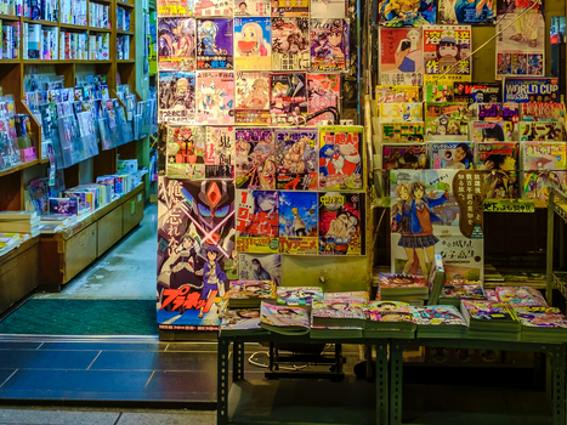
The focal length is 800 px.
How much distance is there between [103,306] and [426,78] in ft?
9.10

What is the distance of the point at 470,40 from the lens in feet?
14.8

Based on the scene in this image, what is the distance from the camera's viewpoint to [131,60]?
9.40m

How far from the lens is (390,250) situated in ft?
15.2

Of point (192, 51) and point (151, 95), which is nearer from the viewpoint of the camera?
point (192, 51)

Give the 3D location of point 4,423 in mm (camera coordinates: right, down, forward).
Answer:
(-1291, 974, 3716)

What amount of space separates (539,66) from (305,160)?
1407 millimetres

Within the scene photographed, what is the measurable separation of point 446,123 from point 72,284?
3.40m

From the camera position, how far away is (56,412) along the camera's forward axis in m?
3.86

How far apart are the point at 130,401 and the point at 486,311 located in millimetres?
1767

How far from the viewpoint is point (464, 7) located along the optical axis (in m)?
4.50

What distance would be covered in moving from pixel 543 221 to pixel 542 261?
0.23 metres

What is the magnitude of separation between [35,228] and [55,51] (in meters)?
1.74

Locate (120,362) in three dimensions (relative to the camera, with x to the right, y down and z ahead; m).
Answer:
(-0.90, 0.83, 4.46)

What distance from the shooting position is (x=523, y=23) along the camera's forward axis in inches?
176

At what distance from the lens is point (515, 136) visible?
14.1 feet

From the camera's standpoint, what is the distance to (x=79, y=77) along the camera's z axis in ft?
26.2

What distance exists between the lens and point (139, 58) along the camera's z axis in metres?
9.73

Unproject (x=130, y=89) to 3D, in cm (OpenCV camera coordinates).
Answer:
(-181, -146, 951)

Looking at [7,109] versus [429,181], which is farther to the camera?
[7,109]

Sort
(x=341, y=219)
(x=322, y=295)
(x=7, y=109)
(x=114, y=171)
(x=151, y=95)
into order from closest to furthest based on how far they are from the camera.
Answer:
(x=322, y=295) < (x=341, y=219) < (x=7, y=109) < (x=114, y=171) < (x=151, y=95)

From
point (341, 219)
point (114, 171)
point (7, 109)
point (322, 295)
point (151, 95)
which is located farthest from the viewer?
point (151, 95)

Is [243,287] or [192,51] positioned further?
[192,51]
